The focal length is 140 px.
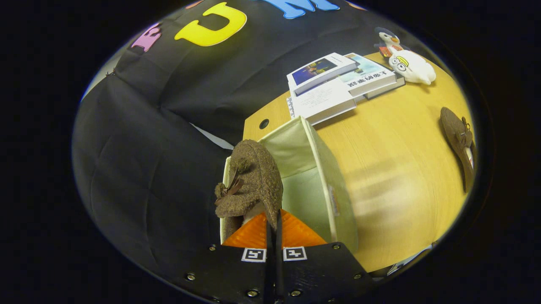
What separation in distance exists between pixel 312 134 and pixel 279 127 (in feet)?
0.224

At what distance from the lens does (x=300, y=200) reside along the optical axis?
322mm

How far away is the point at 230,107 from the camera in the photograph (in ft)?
2.387

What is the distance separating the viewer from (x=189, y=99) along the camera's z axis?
636 millimetres

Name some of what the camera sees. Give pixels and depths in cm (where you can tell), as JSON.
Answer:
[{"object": "storage box", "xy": [325, 177], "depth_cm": 14.2}, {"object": "brown fuzzy shoe", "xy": [251, 181], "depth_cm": 14.4}, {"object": "table", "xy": [392, 169], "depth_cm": 21.2}, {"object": "white plush toy", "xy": [412, 66]}]

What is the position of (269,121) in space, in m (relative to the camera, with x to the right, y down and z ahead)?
(-0.020, -0.176, 0.579)

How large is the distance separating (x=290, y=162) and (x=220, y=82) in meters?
0.617

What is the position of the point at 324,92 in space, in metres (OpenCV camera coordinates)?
(0.139, -0.205, 0.325)

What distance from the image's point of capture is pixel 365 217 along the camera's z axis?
8.45 inches

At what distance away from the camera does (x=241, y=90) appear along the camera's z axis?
64.1cm

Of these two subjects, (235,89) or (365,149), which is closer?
(365,149)

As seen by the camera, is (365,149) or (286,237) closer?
(286,237)

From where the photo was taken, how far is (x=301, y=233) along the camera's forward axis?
0.094m

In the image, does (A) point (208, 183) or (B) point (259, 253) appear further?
(A) point (208, 183)

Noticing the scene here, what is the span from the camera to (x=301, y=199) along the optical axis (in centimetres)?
32.1

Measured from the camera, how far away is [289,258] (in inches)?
2.33

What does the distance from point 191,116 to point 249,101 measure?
401mm

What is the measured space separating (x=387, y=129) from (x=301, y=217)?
32.3 centimetres
